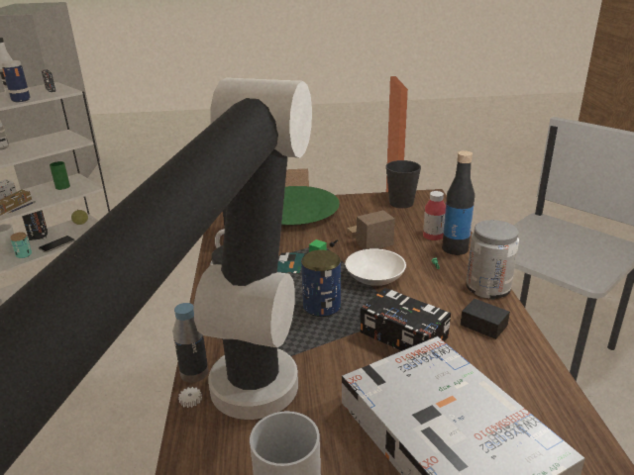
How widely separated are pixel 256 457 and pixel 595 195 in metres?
1.824

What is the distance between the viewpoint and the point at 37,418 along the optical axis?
14.96 inches

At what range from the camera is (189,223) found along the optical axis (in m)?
0.562

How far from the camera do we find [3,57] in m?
2.284

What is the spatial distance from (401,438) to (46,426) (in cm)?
163.3

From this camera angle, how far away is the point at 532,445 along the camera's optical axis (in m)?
0.739

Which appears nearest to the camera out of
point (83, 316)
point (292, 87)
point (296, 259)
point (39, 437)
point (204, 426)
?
point (83, 316)

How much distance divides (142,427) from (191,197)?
1598 millimetres

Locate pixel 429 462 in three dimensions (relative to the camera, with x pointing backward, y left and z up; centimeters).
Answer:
(-72.0, -14.2, -28.5)

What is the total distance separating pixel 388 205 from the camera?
5.004 ft

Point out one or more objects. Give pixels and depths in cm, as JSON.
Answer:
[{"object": "card", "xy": [289, 262], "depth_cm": 127.1}, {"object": "block", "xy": [484, 318], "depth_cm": 102.1}, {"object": "gear", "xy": [190, 397], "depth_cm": 89.6}, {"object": "bottle", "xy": [189, 344], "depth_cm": 90.4}]

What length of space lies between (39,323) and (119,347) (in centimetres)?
204.5

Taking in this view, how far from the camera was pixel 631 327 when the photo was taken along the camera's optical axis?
235.6cm

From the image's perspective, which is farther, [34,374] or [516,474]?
[516,474]

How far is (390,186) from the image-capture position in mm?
1489

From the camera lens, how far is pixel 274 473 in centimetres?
66.1

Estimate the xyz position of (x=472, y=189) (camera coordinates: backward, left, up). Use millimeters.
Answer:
(-1225, -333, 103)

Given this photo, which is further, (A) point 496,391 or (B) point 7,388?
(A) point 496,391
